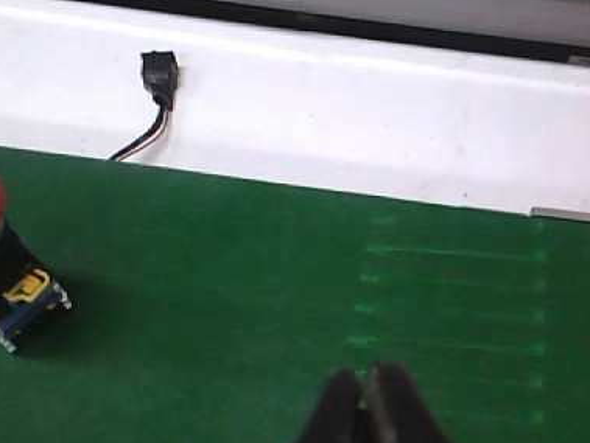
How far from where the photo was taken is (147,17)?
532 millimetres

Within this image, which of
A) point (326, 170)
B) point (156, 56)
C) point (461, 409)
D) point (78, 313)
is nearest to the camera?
point (461, 409)

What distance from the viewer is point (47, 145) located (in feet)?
1.556

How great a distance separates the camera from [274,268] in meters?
0.334

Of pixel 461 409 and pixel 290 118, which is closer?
pixel 461 409

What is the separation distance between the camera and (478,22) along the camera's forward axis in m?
0.485

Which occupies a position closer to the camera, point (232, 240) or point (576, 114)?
point (232, 240)

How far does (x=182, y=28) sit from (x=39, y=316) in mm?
270

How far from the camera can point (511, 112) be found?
46.4cm

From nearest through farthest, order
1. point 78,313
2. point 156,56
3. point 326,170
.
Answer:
point 78,313 < point 326,170 < point 156,56

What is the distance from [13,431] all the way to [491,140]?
0.978 ft

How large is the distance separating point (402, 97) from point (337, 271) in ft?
0.603

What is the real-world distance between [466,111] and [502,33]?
66 millimetres

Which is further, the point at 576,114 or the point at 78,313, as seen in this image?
the point at 576,114

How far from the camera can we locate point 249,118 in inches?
18.75

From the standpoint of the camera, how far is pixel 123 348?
12.55 inches

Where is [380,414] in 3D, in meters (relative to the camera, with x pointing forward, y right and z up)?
(0.095, 0.011, -0.024)

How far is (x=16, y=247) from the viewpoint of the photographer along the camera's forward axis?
292mm

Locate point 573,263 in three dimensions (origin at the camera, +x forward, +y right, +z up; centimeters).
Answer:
(32.4, 12.1, -1.8)

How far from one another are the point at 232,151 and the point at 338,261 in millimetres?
152

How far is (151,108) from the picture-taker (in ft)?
1.597

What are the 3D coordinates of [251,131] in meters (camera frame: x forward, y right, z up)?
(0.471, -0.026, 0.055)

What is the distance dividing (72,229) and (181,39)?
20.9 centimetres
